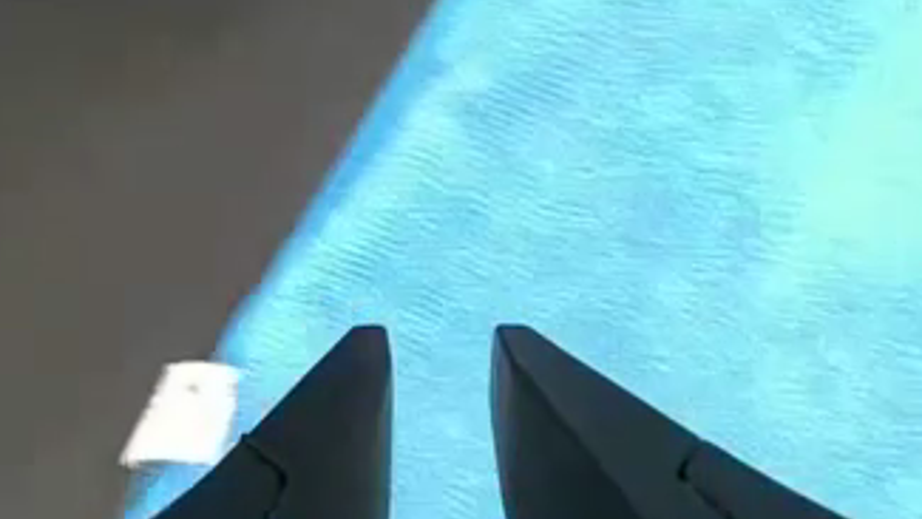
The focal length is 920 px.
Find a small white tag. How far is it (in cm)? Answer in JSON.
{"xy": [185, 426], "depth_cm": 20.7}
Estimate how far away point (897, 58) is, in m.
0.19
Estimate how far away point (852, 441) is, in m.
0.19
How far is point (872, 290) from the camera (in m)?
0.19
